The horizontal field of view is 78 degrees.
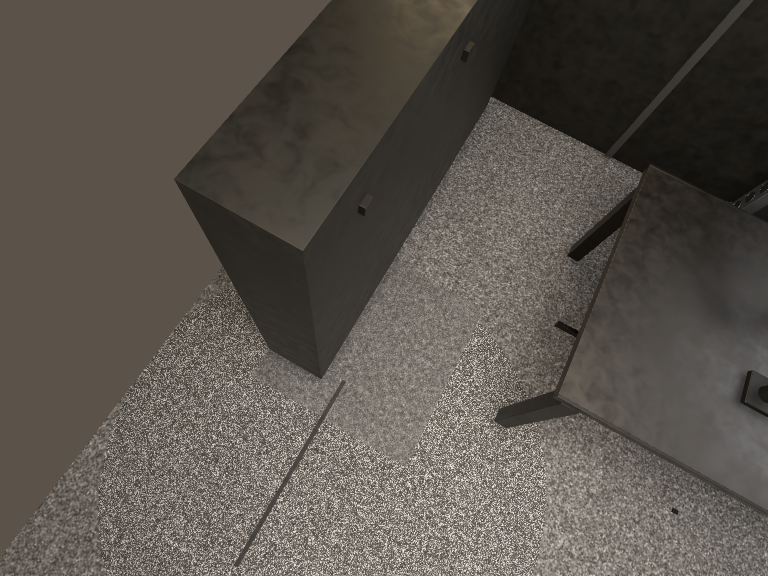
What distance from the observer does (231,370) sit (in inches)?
89.92

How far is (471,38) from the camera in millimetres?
1381

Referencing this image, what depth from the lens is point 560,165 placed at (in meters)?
2.905

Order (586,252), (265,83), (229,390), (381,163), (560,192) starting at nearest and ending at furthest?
(265,83), (381,163), (229,390), (586,252), (560,192)

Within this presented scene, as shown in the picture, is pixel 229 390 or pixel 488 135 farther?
pixel 488 135

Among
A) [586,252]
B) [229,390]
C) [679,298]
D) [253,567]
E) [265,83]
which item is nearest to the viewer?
[265,83]

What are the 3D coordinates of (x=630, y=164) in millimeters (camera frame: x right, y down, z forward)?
(1531, -767, 2938)

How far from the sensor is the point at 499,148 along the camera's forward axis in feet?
9.526

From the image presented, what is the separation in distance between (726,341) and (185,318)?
2.326 metres

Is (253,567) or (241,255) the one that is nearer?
(241,255)

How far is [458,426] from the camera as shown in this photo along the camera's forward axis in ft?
7.544

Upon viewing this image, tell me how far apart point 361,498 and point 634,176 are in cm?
246.4

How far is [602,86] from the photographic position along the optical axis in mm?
2603

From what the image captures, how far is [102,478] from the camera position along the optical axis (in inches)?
81.48

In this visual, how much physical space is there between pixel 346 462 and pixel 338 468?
44 mm

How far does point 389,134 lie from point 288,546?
1817 millimetres

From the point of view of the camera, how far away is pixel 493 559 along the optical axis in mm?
2113

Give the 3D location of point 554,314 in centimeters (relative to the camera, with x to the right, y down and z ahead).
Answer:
(92.1, 14.3, 255.6)

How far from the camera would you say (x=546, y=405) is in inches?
69.22

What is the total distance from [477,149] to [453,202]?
1.363ft

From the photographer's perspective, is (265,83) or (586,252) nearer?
(265,83)

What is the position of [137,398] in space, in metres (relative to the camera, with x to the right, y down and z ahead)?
(-1.145, 0.513, 2.198)

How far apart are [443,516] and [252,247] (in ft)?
5.492
